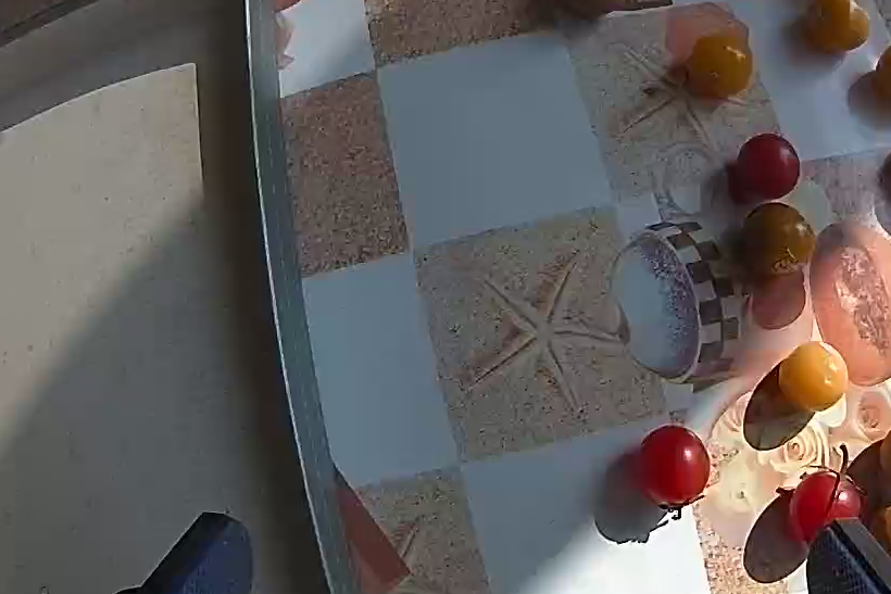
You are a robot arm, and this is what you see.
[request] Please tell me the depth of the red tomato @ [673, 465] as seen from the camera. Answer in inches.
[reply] 7 in
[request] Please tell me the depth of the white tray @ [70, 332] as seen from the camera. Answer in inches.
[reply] 8 in
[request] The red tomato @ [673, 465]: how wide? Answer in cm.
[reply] 2 cm
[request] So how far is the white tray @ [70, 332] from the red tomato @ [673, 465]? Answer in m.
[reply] 0.20 m
